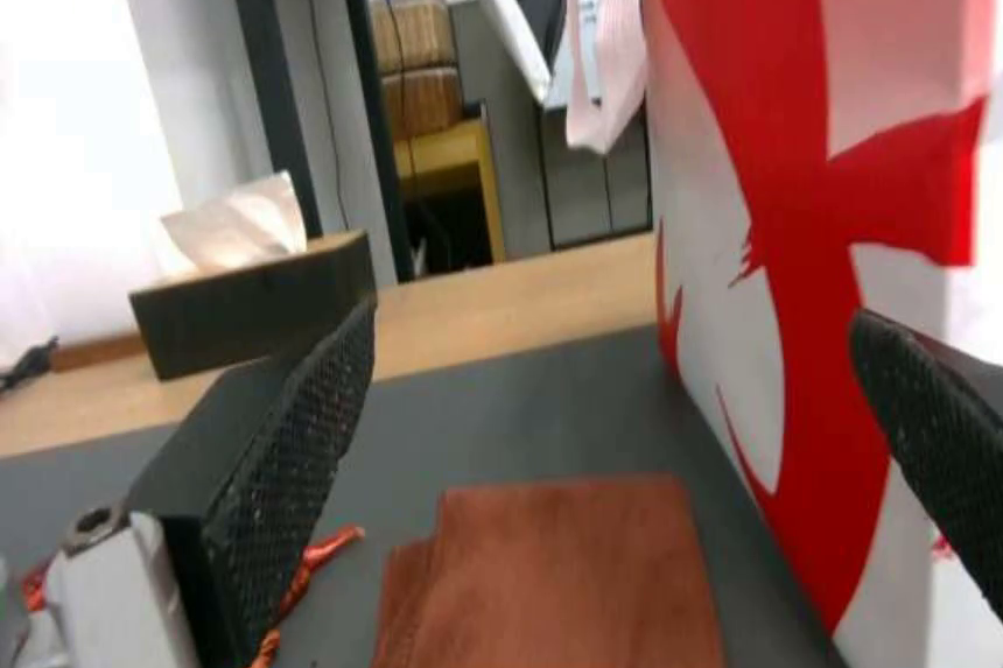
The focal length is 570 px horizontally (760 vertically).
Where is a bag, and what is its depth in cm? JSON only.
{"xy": [884, 93], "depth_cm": 15.2}
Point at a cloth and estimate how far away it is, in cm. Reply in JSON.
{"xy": [573, 581], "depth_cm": 25.0}
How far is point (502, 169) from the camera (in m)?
2.78
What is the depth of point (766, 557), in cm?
25.9
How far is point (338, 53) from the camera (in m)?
1.11
